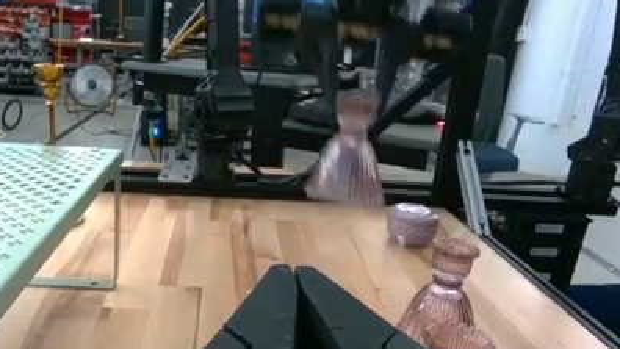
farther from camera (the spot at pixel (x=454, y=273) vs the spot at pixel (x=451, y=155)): The spot at pixel (x=451, y=155)
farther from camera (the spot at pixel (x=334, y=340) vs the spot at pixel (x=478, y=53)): The spot at pixel (x=478, y=53)
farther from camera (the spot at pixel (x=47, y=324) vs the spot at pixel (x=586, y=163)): The spot at pixel (x=586, y=163)
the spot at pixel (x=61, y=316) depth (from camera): 0.331 m
